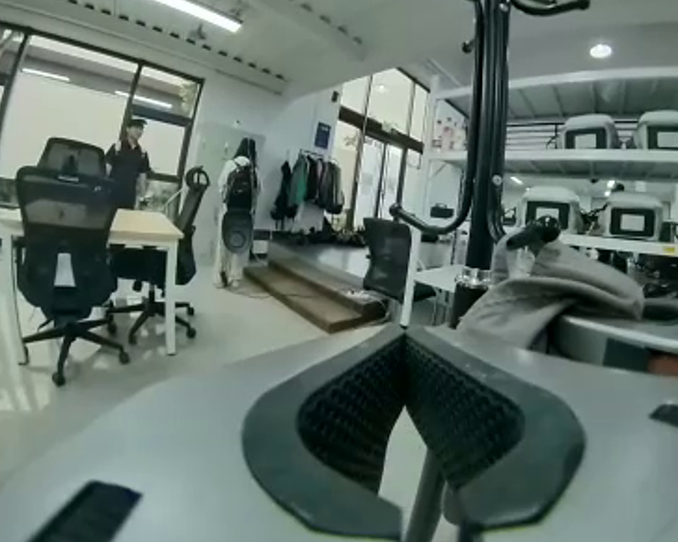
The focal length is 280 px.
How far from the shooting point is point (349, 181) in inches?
187.31

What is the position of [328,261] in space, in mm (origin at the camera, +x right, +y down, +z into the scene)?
(-131, -112, 3603)

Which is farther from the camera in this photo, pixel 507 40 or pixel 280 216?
pixel 280 216

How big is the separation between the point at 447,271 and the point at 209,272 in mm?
2692

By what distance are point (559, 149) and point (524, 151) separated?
18.5 cm

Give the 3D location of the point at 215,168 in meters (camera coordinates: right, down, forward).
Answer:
(-1.726, -1.303, 3.592)

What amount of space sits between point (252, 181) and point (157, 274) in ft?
4.39

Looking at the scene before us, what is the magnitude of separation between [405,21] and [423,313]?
8.707 feet

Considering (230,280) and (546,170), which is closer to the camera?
(546,170)

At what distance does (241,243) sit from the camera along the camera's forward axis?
291.6cm

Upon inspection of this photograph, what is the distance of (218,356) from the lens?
1.80 meters

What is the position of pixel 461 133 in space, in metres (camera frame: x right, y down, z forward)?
(0.718, -0.803, 1.420)

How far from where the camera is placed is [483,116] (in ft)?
0.89

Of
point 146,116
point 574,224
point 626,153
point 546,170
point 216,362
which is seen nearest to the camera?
point 626,153

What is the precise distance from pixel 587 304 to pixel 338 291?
8.494ft

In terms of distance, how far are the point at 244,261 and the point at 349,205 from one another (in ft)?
7.52

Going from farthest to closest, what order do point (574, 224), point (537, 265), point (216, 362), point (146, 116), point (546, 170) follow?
point (146, 116) → point (216, 362) → point (546, 170) → point (574, 224) → point (537, 265)

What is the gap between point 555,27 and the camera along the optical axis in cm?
119.5

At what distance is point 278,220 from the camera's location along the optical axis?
424.6cm

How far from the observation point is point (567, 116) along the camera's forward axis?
4.110 feet

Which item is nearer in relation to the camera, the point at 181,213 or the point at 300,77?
the point at 181,213

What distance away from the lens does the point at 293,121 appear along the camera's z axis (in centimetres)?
393.7

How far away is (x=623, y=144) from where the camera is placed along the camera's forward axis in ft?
3.09
